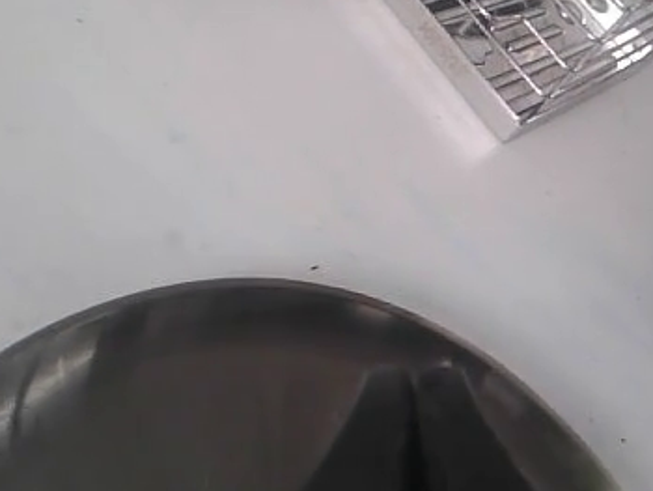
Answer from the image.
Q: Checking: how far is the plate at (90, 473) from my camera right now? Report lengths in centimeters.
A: About 24.5 centimeters
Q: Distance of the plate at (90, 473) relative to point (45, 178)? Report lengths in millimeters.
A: About 94 millimeters
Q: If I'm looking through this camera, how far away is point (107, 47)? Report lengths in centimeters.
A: About 32.9 centimeters
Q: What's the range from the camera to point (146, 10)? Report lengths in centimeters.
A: About 34.8 centimeters
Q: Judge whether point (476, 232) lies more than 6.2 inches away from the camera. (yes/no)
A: Yes
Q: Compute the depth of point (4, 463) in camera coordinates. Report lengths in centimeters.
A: About 23.3 centimeters
